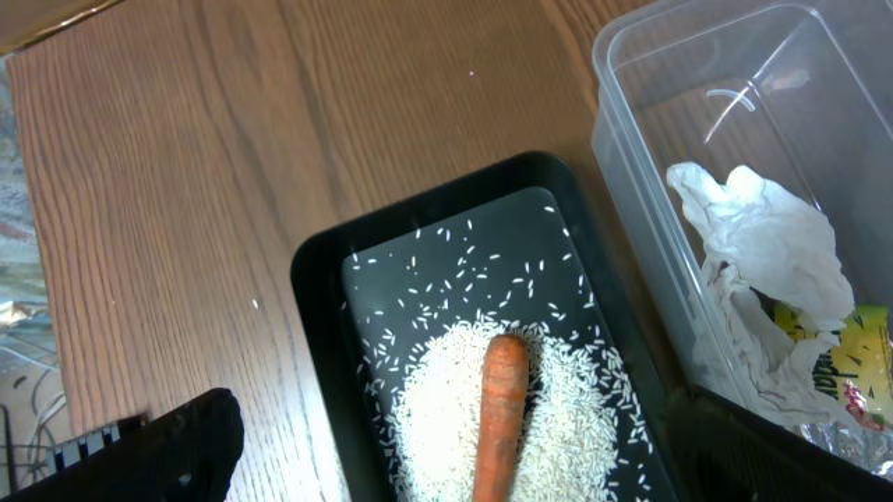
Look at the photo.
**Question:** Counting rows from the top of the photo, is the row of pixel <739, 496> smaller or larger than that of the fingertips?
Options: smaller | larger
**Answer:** larger

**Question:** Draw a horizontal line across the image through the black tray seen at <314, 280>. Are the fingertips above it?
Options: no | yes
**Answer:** no

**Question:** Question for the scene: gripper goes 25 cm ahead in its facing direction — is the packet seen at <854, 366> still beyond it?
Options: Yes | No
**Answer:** No

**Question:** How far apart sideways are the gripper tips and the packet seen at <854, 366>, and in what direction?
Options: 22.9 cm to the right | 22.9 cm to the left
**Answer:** 22.9 cm to the right

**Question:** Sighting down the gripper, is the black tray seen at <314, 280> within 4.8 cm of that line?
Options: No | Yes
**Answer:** No

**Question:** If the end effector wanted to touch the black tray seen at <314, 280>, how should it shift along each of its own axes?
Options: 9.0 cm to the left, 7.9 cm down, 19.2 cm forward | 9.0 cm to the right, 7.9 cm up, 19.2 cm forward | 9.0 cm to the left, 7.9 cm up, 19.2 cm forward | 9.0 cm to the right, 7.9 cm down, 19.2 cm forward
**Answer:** 9.0 cm to the left, 7.9 cm down, 19.2 cm forward

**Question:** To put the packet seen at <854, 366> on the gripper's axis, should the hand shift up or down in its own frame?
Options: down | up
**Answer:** down

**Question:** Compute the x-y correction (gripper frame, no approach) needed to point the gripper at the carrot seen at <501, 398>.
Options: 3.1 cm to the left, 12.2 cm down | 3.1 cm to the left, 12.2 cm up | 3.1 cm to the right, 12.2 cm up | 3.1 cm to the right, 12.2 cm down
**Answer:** 3.1 cm to the right, 12.2 cm down

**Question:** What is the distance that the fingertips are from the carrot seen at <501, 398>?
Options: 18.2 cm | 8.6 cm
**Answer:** 18.2 cm

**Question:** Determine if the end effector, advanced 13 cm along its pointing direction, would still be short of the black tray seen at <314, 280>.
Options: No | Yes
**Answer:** Yes

